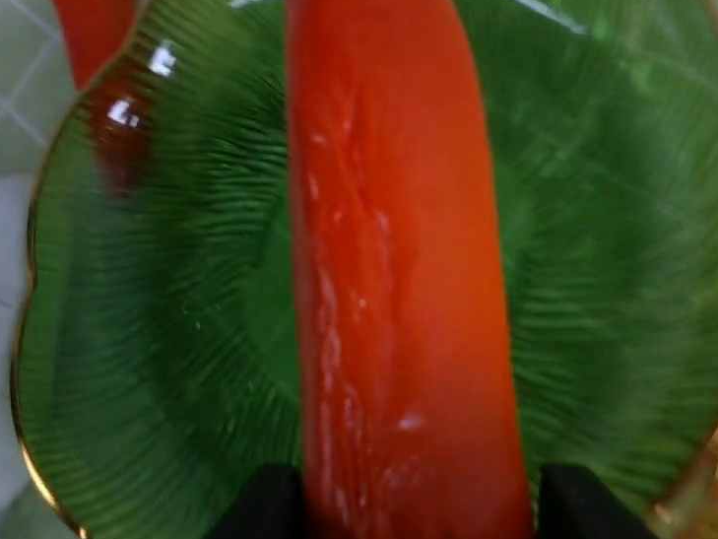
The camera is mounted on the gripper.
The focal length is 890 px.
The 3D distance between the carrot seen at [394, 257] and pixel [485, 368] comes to 1.7 centimetres.
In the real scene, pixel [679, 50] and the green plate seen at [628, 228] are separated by 4.9 centimetres, point to point.
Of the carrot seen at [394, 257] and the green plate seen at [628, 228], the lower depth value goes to the carrot.
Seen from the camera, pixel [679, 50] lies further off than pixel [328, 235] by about 12.9 centimetres.
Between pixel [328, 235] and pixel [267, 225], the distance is 22.0 centimetres.
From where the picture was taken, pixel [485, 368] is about 10.3 centimetres away.
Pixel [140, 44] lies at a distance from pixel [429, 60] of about 24.3 centimetres.
